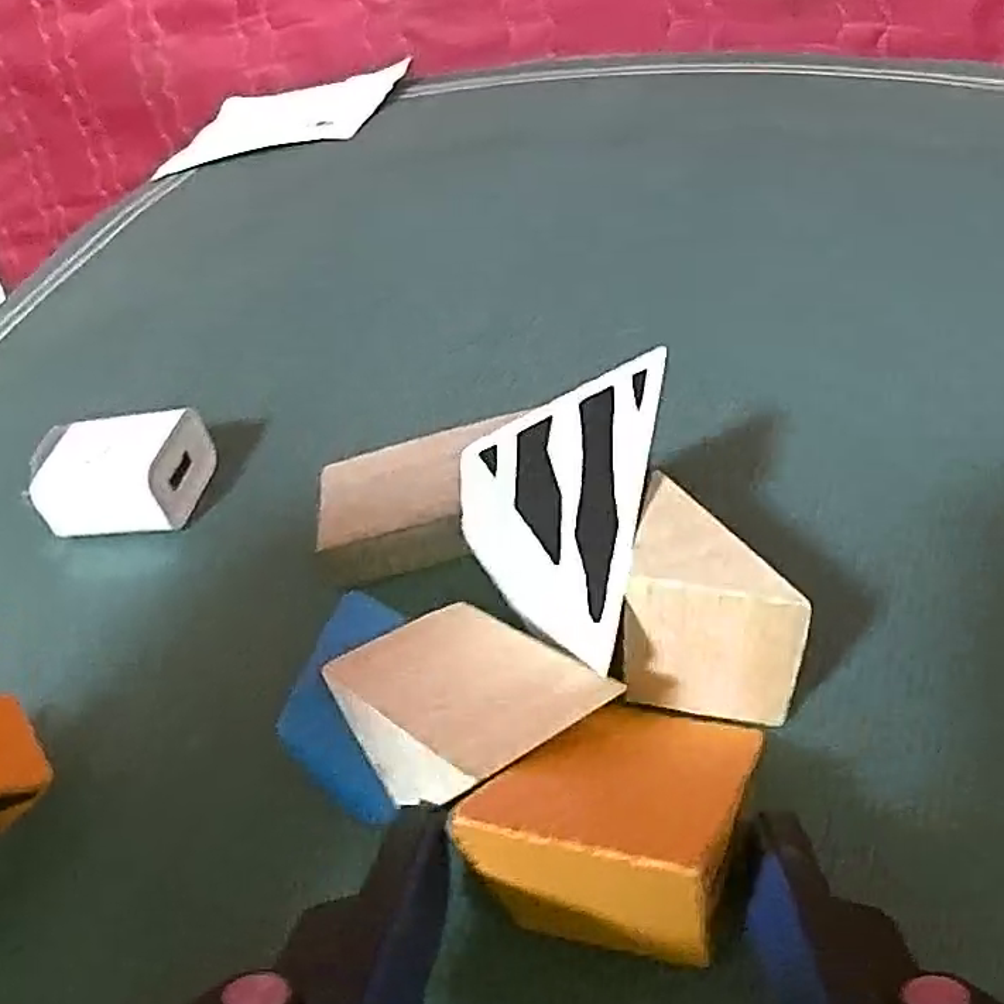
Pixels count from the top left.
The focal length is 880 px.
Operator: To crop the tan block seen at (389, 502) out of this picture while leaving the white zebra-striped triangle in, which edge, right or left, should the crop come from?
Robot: left
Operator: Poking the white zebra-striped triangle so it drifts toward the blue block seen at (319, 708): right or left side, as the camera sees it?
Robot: right
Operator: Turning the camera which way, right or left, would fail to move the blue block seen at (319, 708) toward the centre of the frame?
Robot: right
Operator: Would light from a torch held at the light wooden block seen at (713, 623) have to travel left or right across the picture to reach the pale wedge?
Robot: left
